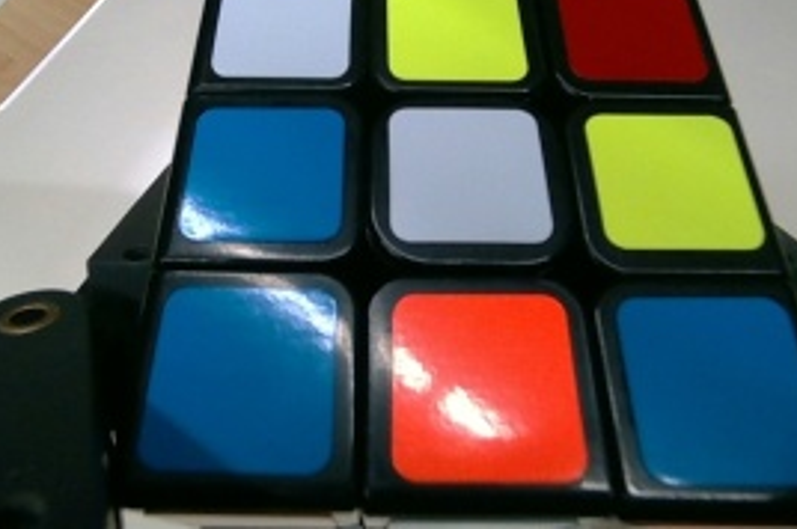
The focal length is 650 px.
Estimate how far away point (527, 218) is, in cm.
5.5
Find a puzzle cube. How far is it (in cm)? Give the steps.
Pixel: (468, 230)
Opposite edges: (159, 248), (777, 248)
Size in the image = 777 - 159 = 618 px
Physical size ~ 5.2 cm
Distance from the camera = focal length * physical size / size in the image = 650 * 5.2 / 618 = 5.5 cm
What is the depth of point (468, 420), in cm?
4.6
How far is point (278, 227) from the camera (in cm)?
5.5
